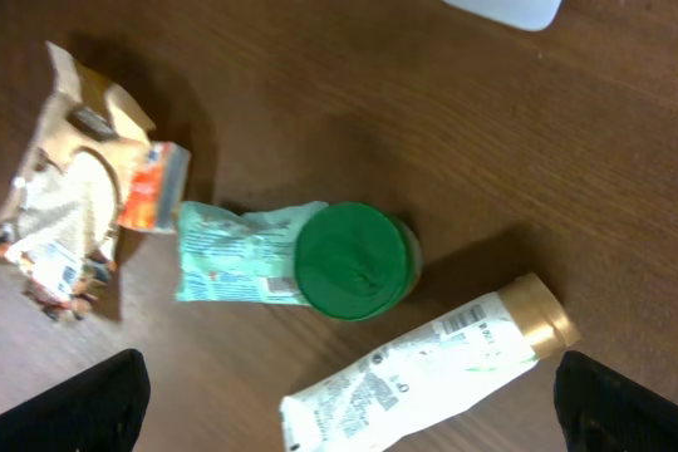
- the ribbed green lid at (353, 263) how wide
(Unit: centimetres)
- Close to 7 cm.
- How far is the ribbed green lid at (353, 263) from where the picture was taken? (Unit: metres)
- About 0.23 m.
